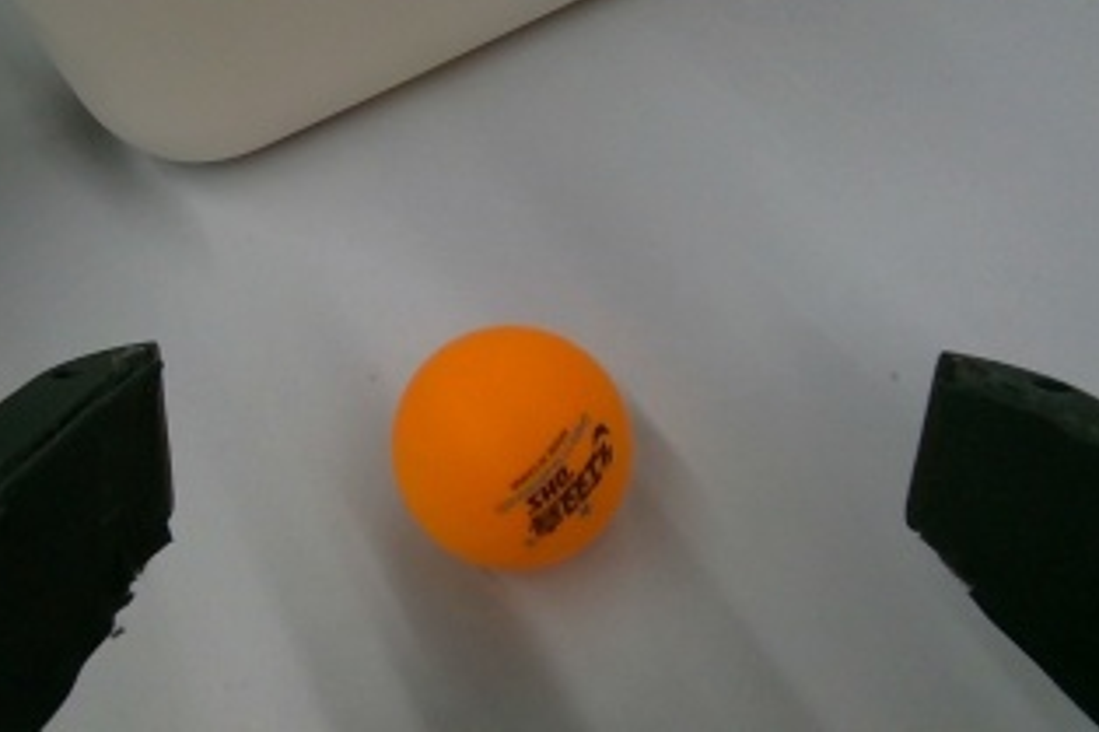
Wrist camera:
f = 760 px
### Check whether the camera can see a ball. True or false?
true

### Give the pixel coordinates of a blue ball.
not in this picture

